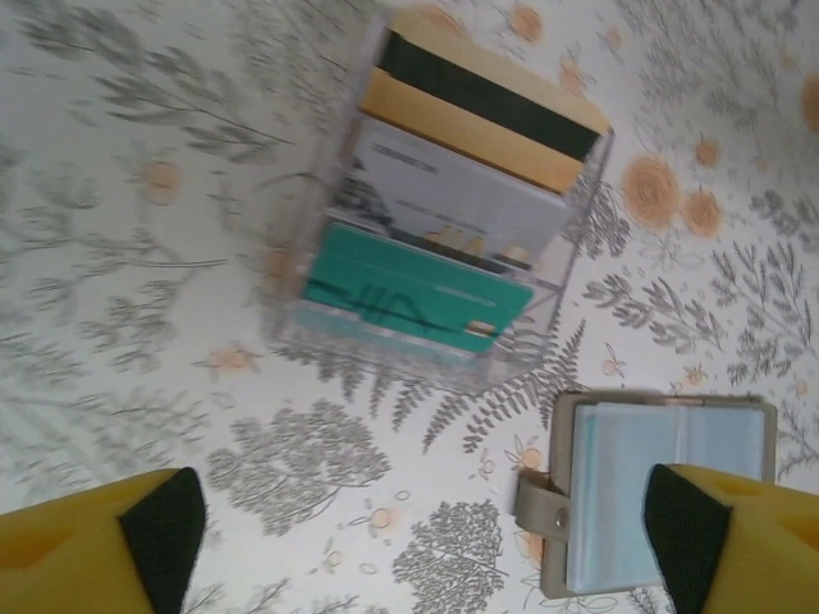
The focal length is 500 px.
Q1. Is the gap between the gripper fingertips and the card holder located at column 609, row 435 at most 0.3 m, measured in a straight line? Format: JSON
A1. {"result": true}

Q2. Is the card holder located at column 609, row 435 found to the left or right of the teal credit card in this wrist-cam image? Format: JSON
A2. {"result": "right"}

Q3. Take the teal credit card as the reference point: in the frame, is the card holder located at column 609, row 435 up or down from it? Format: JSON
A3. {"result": "down"}

